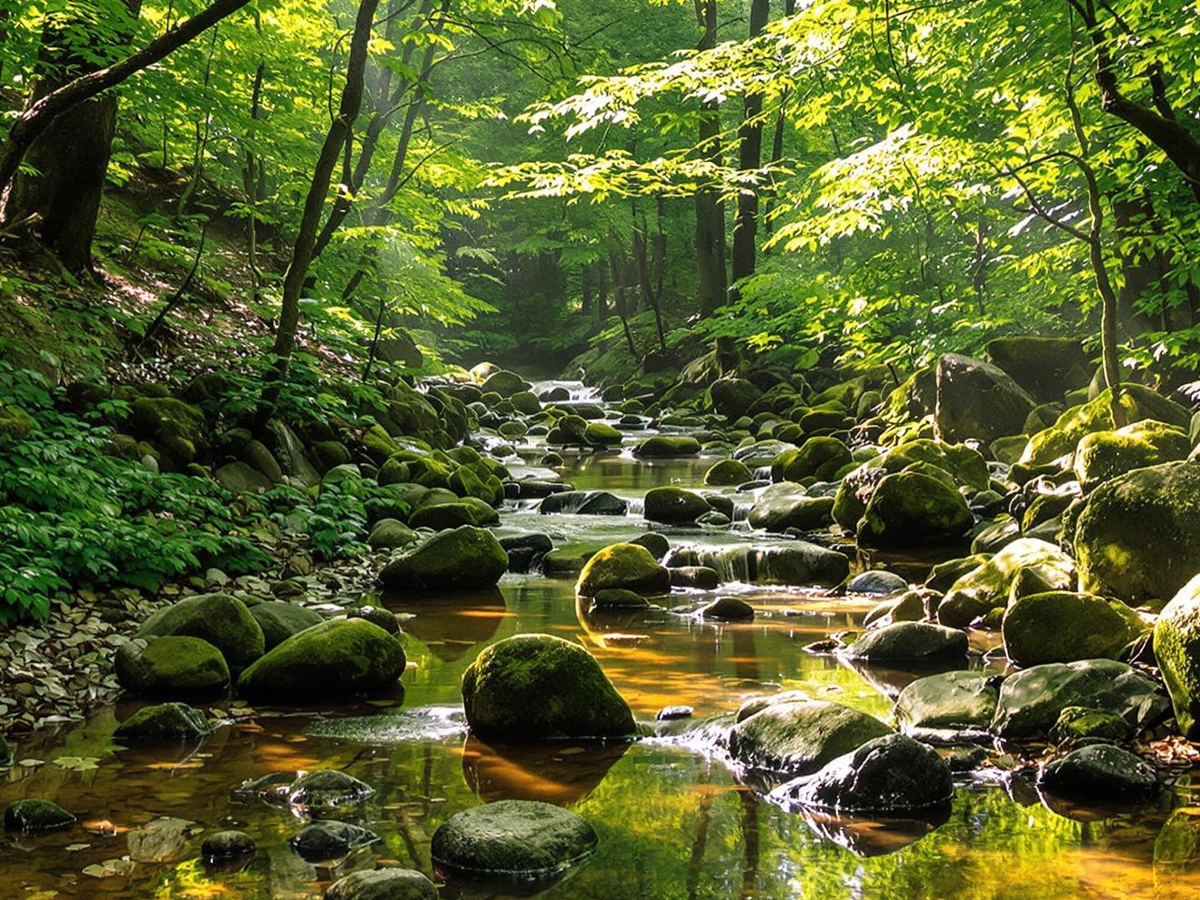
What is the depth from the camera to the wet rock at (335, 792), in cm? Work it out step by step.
Opposite edges: (286, 792), (374, 792)
Physical size across the view ~ 37.7 cm
Size in pixels = 374 - 286 = 88 px
Focal length ~ 1190 px
Distance = focal length * physical size / size in pixels = 1190 * 37.7 / 88 = 509.8 cm
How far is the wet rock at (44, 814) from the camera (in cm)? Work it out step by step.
Opposite edges: (3, 820), (75, 815)
Physical size across the view ~ 27.8 cm
Size in pixels = sqrt((75 - 3)**2 + (820 - 815)**2) = 72 px
Distance = focal length * physical size / size in pixels = 1190 * 27.8 / 72 = 459.5 cm
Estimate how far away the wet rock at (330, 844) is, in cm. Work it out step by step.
Opposite edges: (291, 845), (376, 834)
Physical size across the view ~ 32.7 cm
Size in pixels = sqrt((376 - 291)**2 + (845 - 834)**2) = 86 px
Distance = focal length * physical size / size in pixels = 1190 * 32.7 / 86 = 452.5 cm
